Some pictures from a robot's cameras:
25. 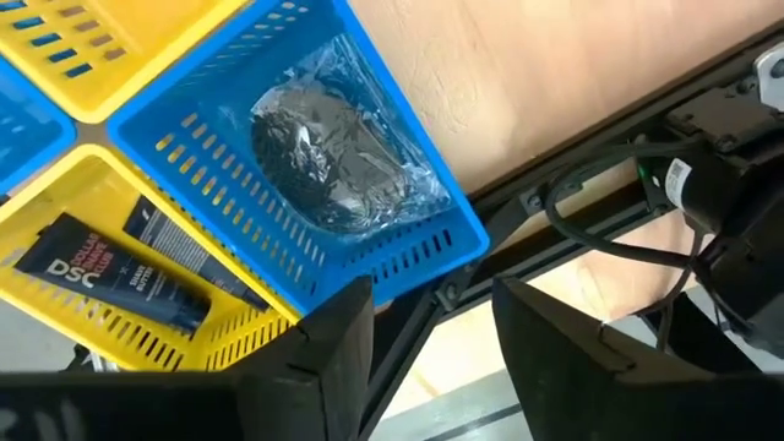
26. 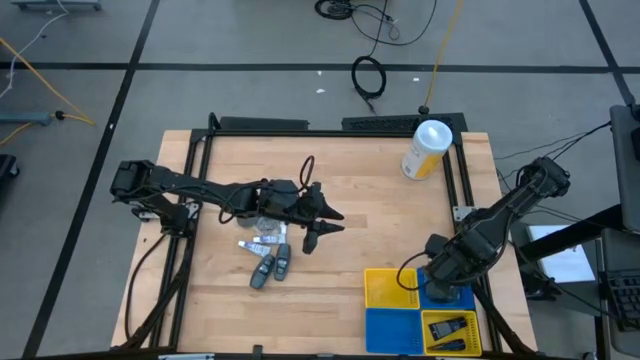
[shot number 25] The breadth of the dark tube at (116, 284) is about 34 millimeters.
